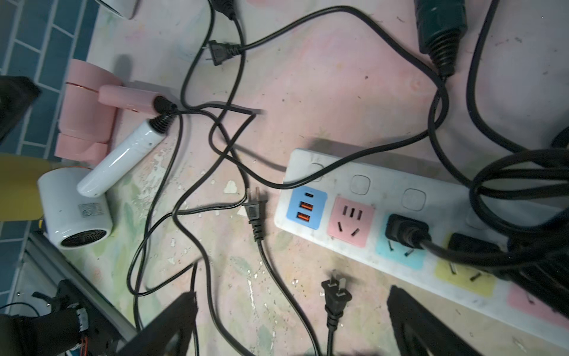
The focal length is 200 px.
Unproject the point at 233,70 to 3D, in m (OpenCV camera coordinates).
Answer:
(-0.075, -0.148, 0.280)

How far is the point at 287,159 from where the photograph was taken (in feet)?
0.77

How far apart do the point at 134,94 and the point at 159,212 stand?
173 mm

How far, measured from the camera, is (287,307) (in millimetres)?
220

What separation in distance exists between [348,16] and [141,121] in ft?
1.16

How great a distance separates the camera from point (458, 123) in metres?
0.17

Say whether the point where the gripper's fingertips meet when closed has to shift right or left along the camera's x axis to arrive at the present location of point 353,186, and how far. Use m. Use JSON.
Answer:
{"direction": "right", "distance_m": 0.058}

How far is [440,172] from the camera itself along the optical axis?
0.18 m

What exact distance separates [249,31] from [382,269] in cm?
31.2

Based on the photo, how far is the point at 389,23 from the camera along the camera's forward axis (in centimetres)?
20.5

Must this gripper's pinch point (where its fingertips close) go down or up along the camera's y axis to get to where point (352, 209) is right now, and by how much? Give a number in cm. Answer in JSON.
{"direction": "up", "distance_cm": 3.0}

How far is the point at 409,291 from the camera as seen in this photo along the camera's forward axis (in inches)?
7.10

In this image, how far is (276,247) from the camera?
0.23 meters

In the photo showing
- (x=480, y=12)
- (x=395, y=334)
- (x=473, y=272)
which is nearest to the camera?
(x=395, y=334)

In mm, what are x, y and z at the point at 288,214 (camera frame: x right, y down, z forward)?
(2, 28, 197)

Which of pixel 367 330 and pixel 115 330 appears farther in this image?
pixel 115 330

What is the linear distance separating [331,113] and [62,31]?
2.107ft

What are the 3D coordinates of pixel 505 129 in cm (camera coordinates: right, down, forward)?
(17.8, -4.2, 16.3)

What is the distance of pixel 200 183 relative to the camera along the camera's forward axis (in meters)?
0.27

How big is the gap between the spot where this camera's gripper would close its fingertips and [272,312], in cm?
15.7

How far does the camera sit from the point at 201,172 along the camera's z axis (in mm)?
285

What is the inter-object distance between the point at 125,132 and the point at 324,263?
0.40 m

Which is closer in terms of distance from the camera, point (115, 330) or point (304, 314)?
point (304, 314)

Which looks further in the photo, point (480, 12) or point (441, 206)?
point (480, 12)

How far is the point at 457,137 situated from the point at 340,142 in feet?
0.33

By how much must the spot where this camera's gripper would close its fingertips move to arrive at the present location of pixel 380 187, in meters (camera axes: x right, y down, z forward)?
(0.078, -0.048, 0.073)

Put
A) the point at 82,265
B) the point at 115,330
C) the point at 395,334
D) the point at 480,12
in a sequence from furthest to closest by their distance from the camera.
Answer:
the point at 82,265 → the point at 115,330 → the point at 480,12 → the point at 395,334
